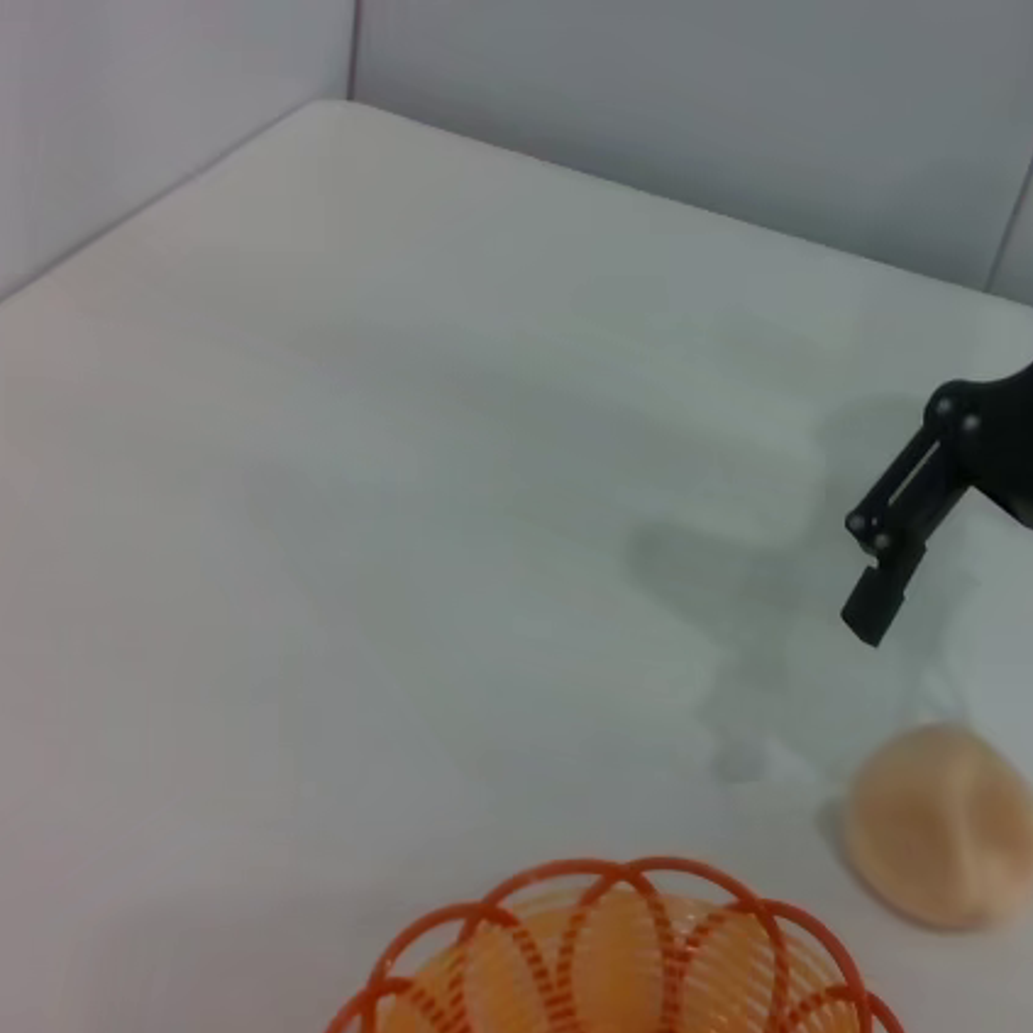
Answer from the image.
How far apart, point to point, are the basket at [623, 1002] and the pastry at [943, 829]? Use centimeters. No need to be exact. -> 12cm
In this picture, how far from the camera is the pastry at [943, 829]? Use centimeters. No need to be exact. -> 44cm
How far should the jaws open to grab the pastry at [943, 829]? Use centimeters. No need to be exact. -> 6cm
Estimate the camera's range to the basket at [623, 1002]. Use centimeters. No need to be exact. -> 38cm
